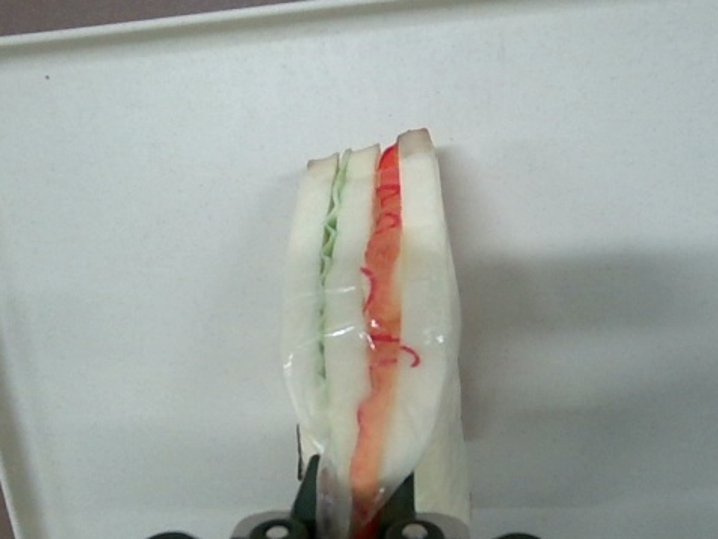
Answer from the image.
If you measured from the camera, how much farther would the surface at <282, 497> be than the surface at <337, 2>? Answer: 41 mm
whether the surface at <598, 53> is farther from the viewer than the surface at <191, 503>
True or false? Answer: false
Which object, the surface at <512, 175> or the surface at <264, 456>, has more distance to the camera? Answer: the surface at <264, 456>
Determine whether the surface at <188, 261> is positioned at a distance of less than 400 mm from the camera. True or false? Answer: true
